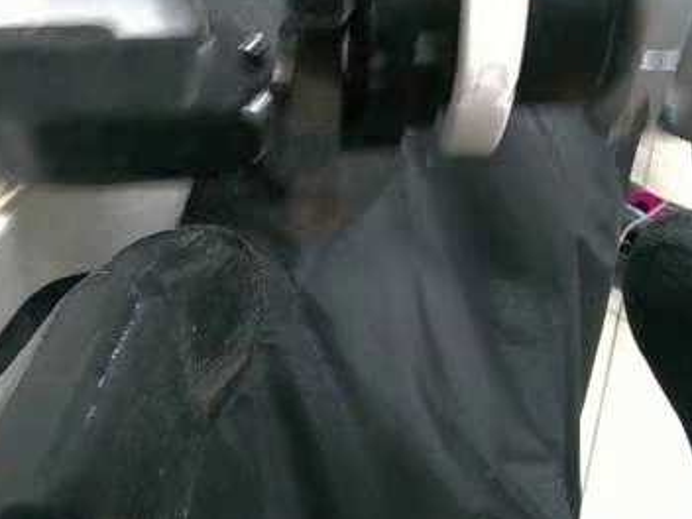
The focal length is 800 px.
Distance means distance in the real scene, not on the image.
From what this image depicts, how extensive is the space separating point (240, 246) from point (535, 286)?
14.8cm

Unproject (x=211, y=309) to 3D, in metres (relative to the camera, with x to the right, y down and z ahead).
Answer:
(-0.014, 0.005, 0.085)

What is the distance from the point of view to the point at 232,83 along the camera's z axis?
122mm

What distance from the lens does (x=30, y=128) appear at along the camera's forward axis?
0.120 m

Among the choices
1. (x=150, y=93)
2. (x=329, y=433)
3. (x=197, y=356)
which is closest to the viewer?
(x=197, y=356)

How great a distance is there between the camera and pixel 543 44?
0.132 metres

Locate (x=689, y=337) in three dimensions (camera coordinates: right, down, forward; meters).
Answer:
(0.037, 0.008, 0.085)

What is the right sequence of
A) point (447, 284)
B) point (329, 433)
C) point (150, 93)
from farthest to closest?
point (447, 284) → point (329, 433) → point (150, 93)

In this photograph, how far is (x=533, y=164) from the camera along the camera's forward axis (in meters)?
0.262

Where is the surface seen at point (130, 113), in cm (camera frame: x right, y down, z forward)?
(-3.2, -2.2, 11.9)

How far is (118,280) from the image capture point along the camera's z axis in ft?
0.250

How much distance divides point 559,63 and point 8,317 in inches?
4.30

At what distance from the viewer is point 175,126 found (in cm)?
12.0

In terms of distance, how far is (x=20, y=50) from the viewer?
0.121 meters

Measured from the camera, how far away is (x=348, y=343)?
0.191 metres

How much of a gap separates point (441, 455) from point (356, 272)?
0.053 m

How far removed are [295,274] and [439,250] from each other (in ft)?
0.159

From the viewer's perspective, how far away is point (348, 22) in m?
0.124

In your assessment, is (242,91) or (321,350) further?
(321,350)

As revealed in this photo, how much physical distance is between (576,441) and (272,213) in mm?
97

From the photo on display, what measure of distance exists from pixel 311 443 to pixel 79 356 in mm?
110

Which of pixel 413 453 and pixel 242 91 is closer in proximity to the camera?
pixel 242 91

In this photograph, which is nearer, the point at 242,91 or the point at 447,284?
the point at 242,91
